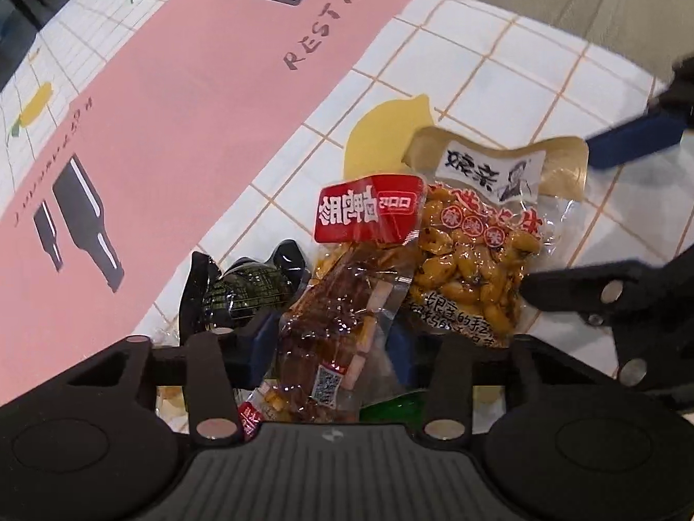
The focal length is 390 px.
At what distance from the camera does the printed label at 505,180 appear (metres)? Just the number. 0.157
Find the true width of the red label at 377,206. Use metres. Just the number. 0.026
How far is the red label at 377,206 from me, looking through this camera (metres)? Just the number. 0.148
